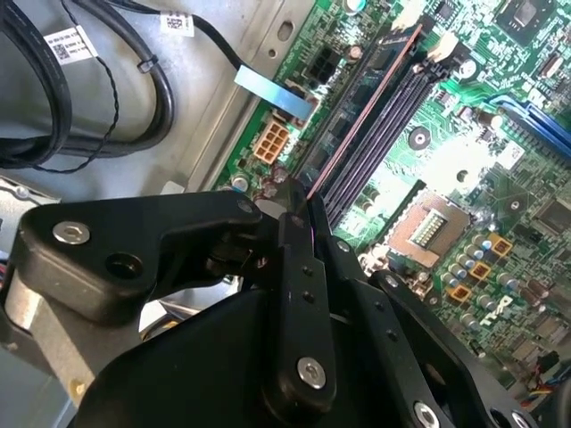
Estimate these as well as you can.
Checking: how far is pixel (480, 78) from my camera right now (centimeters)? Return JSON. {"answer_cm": 17.5}
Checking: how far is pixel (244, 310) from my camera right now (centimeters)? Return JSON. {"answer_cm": 8.1}
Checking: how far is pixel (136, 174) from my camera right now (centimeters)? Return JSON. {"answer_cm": 18.8}
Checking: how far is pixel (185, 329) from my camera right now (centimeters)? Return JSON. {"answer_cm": 7.0}
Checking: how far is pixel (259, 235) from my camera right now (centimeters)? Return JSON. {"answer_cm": 11.2}
